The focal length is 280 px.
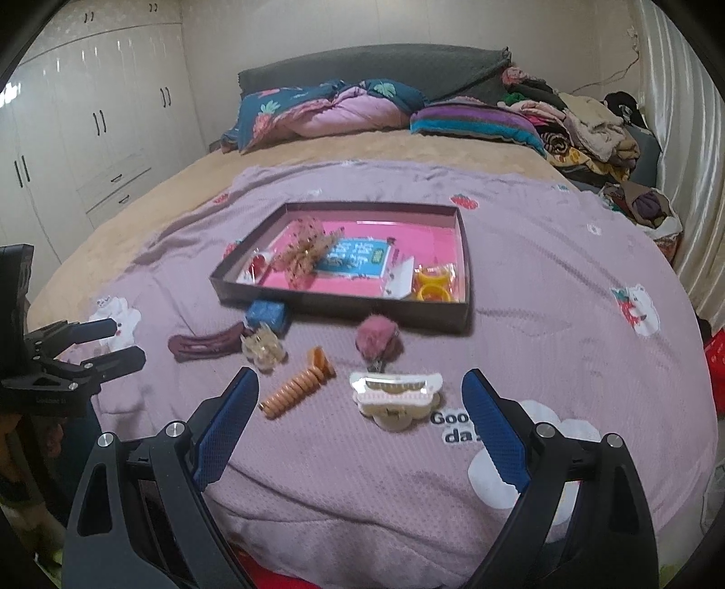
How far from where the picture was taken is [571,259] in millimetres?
324

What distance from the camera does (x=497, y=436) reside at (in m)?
0.08

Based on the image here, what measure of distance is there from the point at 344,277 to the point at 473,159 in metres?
0.70

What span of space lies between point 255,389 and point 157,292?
0.40 m

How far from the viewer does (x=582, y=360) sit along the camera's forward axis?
214mm

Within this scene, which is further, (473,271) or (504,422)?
(473,271)

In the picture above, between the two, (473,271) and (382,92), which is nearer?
(473,271)

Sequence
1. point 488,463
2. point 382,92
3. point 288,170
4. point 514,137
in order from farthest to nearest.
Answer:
point 382,92
point 514,137
point 288,170
point 488,463

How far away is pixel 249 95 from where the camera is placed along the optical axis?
120.1 cm

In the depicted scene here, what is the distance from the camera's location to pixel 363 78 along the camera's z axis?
1.58 metres

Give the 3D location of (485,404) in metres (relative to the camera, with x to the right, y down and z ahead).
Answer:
(0.048, 0.041, 0.093)

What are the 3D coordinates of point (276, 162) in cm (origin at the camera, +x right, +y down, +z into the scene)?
(-31.8, -51.6, 93.8)

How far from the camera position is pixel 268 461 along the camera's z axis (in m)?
0.19

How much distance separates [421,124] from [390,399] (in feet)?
4.01

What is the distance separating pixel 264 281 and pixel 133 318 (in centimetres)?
24.5

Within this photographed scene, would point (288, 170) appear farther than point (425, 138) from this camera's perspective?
No

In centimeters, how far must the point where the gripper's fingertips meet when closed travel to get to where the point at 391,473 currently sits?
11.0

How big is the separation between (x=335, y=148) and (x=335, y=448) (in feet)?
3.42

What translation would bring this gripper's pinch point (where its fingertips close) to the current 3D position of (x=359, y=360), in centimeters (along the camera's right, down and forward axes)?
(-0.2, 2.2, 12.8)

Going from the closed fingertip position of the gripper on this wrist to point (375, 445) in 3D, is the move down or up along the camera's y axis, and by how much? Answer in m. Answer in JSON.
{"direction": "down", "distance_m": 0.080}

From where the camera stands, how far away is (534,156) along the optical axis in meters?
0.83

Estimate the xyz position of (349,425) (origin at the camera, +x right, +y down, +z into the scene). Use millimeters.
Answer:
(-8, 105, 213)

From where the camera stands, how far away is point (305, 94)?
1.14m

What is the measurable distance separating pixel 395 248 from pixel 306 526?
0.35 meters

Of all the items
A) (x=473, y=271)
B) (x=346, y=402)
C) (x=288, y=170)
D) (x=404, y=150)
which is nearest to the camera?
(x=346, y=402)

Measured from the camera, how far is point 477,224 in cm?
41.5

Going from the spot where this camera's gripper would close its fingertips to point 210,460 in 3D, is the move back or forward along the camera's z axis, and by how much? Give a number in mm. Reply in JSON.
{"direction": "back", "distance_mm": 63}
